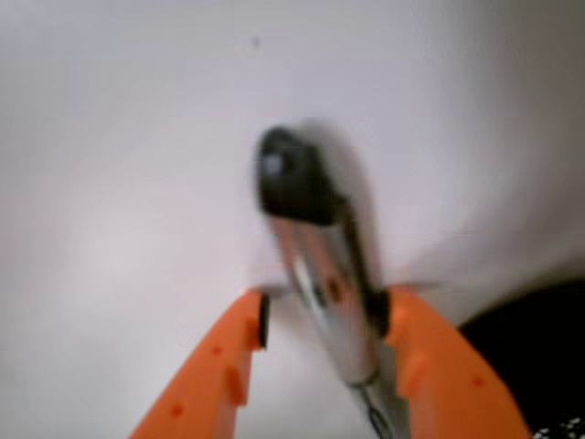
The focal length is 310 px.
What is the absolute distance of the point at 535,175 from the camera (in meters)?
0.12

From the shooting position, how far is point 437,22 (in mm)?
92

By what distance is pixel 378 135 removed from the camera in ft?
0.34

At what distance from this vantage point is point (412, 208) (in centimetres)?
11.9

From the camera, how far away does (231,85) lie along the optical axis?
3.77 inches

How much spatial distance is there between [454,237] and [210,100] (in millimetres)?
104

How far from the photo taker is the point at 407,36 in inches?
3.65

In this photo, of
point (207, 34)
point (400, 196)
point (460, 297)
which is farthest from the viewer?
point (460, 297)

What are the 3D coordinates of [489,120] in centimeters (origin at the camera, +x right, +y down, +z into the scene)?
(6.3, -3.6, 10.6)

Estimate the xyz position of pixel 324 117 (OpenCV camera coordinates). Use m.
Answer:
(0.007, -0.035, 0.101)

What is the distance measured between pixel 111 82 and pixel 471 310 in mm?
165

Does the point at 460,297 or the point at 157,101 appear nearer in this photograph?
the point at 157,101

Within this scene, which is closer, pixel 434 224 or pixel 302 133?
pixel 302 133

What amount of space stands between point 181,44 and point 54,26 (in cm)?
3.5

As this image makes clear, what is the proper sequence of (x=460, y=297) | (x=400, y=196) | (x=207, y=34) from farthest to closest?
(x=460, y=297) → (x=400, y=196) → (x=207, y=34)

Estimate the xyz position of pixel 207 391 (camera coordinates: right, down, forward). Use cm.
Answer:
(-2.0, 3.4, 6.4)

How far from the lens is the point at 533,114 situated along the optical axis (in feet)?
0.35

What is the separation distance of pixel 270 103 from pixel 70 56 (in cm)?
5.8

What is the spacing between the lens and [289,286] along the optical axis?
132 mm

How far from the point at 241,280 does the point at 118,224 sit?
5.0 cm

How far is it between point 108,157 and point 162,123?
0.072ft

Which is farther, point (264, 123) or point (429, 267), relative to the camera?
point (429, 267)

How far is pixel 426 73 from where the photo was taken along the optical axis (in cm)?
9.8
